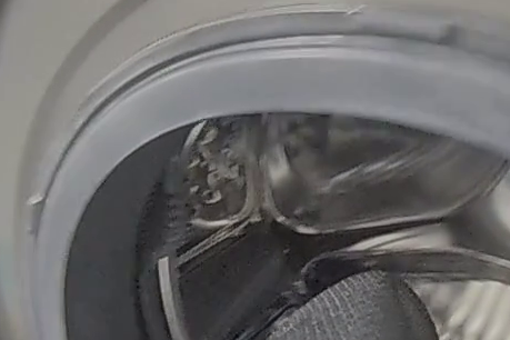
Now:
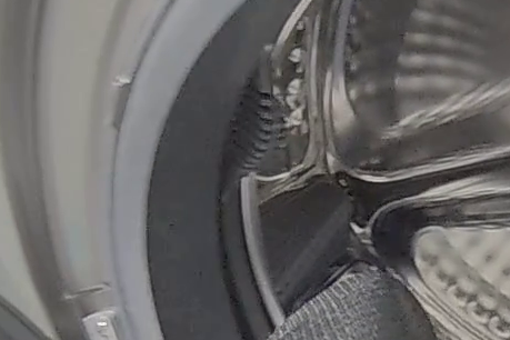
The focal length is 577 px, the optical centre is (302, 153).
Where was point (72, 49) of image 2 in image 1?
[1, 152]
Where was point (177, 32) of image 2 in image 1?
[79, 167]
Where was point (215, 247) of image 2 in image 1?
[134, 319]
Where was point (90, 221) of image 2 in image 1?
[22, 297]
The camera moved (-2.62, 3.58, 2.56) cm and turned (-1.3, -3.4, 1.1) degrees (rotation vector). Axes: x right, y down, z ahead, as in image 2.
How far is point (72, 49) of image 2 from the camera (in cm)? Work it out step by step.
Match in image 1: (1, 152)
Lens distortion: too large to triangulate
Depth by eye: about 20.6 cm
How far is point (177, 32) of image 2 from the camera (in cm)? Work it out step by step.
Match in image 1: (79, 167)
Lens distortion: too large to triangulate
Depth by eye: about 16.0 cm
